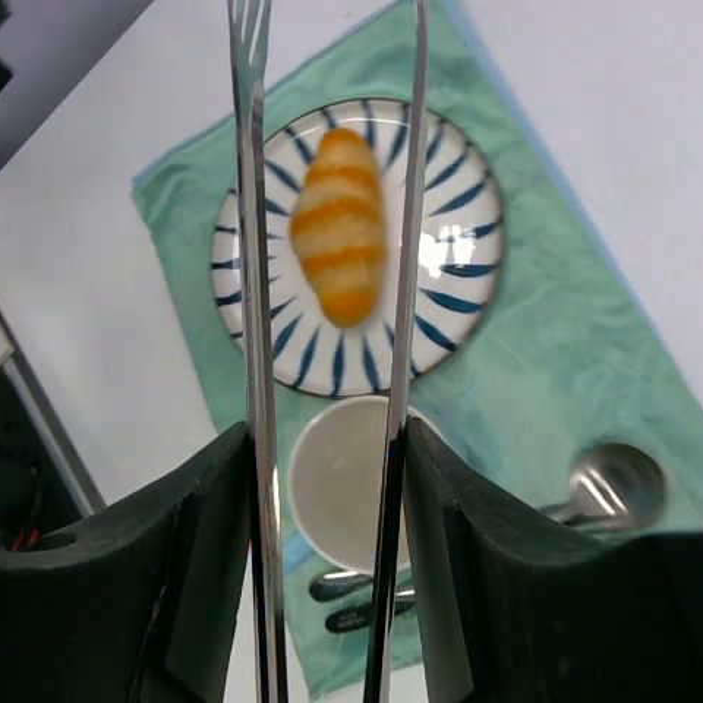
**The plate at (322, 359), left or right of the fingertips, and how much? Use centimeters. Roughly is fine.**
Left: 1 cm.

**Which is closer to your fingertips, the green cloth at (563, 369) or the white bowl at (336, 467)?**
The white bowl.

**Would the plate remain out ahead of the end effector after it moves 40 cm forward? True or false?**
False.

